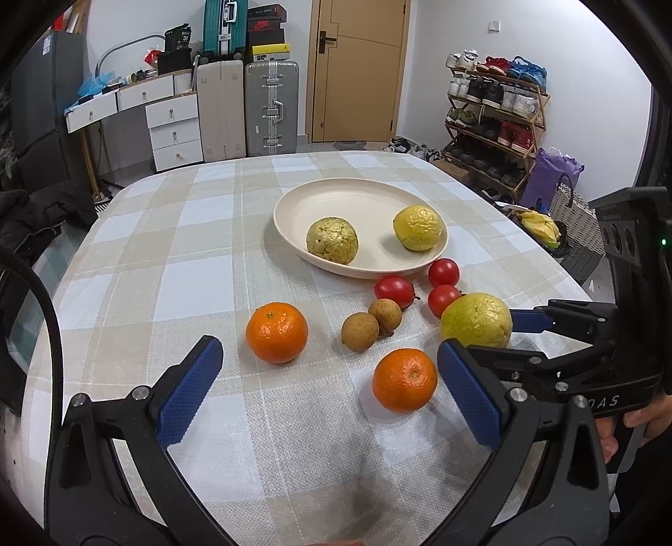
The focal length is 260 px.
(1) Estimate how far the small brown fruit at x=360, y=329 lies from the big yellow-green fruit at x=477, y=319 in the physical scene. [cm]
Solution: 10 cm
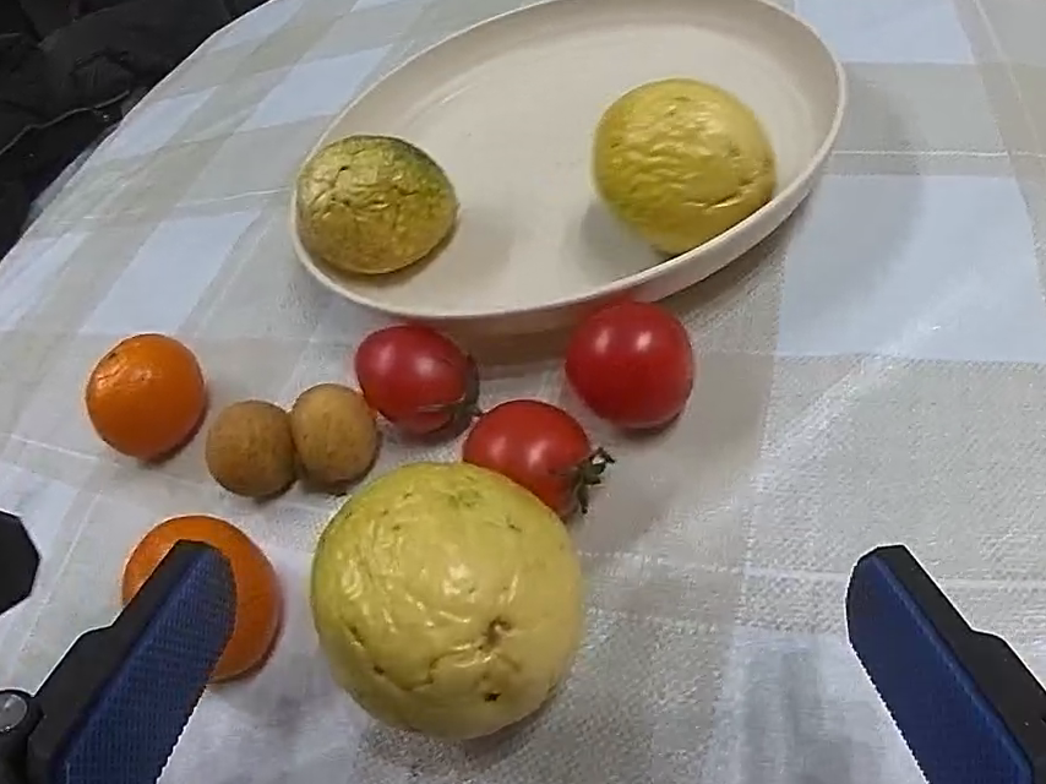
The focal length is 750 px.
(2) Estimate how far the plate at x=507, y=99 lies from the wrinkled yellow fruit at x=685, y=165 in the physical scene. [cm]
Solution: 14 cm
